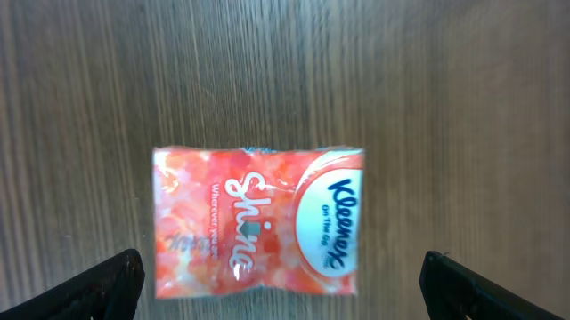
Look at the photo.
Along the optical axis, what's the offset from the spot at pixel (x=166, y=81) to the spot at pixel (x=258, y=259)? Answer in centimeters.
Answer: Around -3 cm
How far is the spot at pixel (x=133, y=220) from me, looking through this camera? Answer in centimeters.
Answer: Around 13 cm
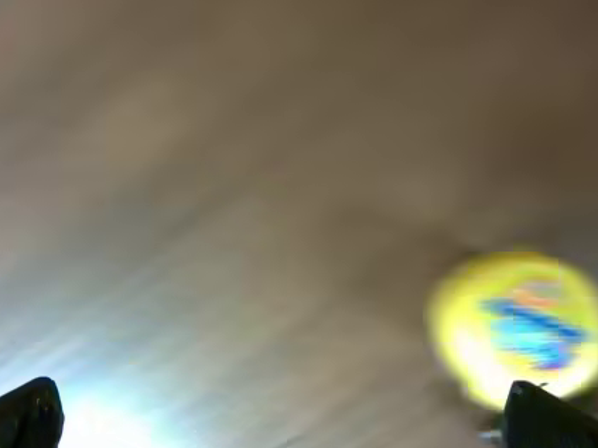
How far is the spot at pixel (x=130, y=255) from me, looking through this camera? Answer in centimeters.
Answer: Around 30 cm
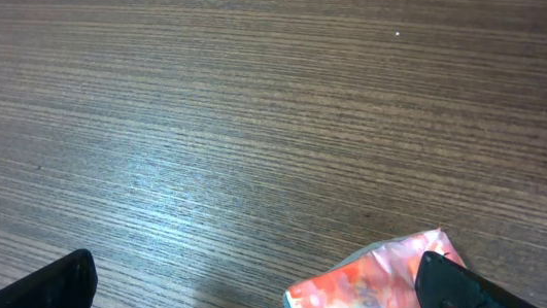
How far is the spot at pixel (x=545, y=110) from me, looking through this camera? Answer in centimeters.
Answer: Around 14 cm
